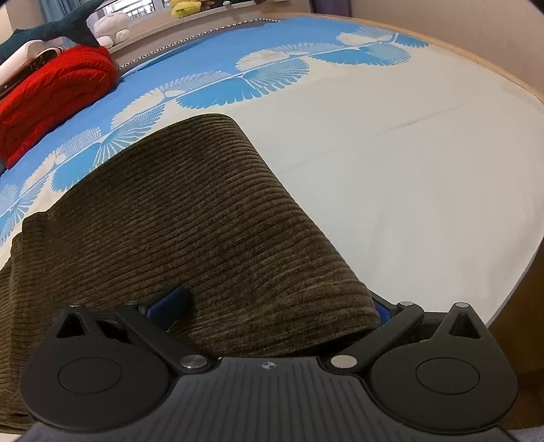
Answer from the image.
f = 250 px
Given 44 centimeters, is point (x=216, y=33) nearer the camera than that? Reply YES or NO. NO.
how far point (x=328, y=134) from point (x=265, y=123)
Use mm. 83
